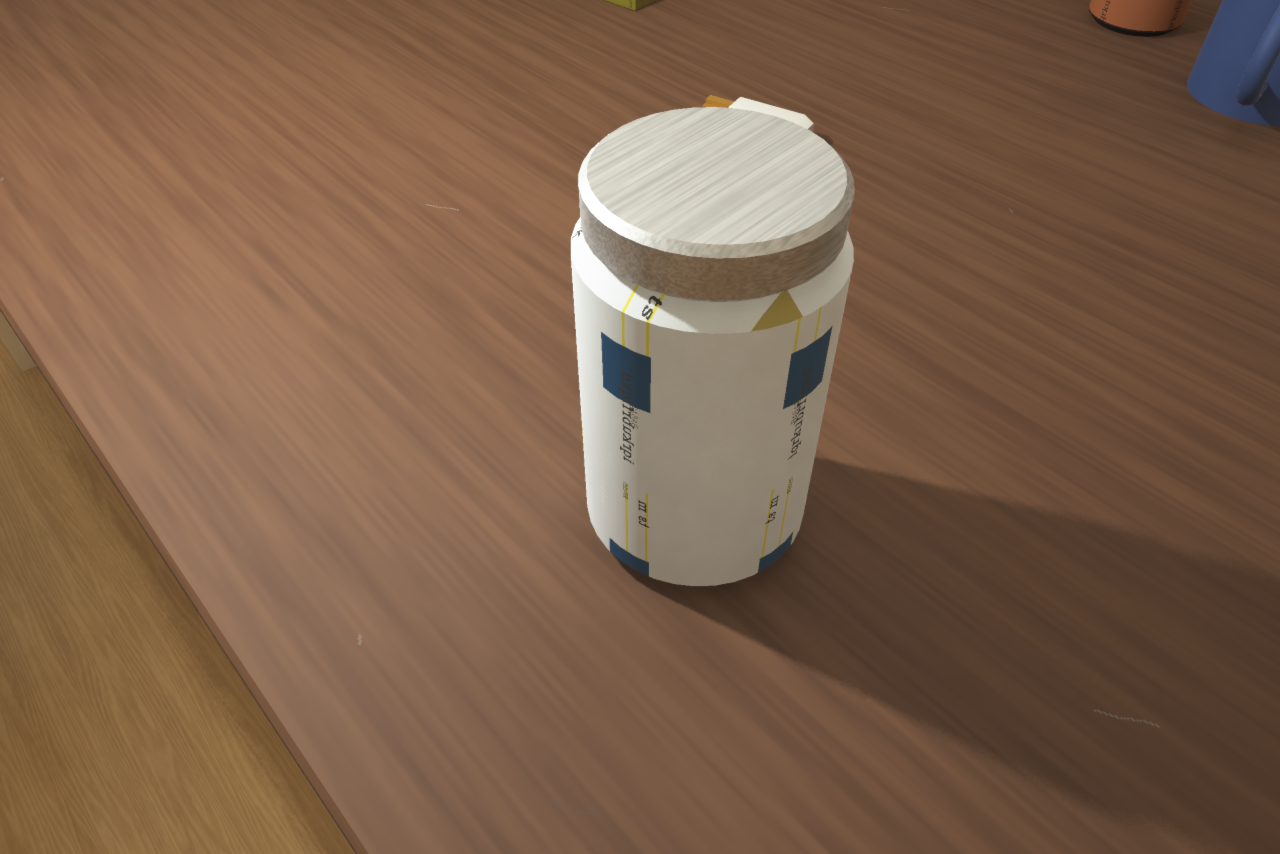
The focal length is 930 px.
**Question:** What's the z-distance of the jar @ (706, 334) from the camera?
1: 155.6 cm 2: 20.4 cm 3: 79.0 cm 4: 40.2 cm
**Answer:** 2: 20.4 cm

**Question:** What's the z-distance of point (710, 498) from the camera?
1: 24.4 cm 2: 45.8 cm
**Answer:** 1: 24.4 cm

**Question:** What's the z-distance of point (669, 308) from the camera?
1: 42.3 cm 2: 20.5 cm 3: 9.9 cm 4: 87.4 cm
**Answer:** 2: 20.5 cm

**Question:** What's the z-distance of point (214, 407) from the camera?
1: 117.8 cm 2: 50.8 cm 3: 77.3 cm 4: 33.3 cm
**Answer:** 4: 33.3 cm

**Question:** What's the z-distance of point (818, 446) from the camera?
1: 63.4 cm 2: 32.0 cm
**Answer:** 2: 32.0 cm

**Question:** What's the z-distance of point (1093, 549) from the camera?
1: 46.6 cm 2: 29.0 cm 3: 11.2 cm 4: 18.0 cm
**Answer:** 2: 29.0 cm

